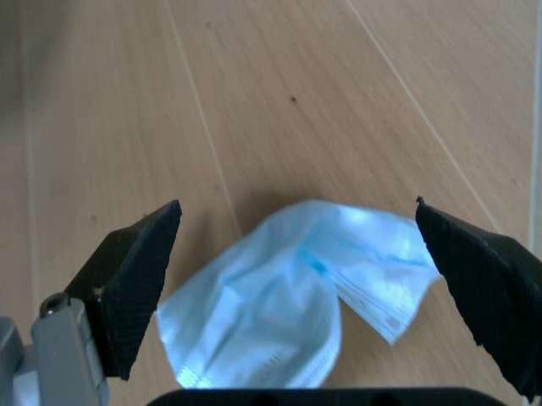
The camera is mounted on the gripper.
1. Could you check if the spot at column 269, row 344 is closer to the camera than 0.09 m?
no
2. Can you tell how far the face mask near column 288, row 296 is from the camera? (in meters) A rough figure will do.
0.16 m
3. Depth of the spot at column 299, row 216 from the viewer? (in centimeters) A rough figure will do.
17 cm
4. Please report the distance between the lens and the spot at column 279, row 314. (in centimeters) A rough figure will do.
16 cm
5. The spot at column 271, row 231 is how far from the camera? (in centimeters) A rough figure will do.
17 cm
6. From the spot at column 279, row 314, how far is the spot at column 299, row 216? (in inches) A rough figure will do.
2 in
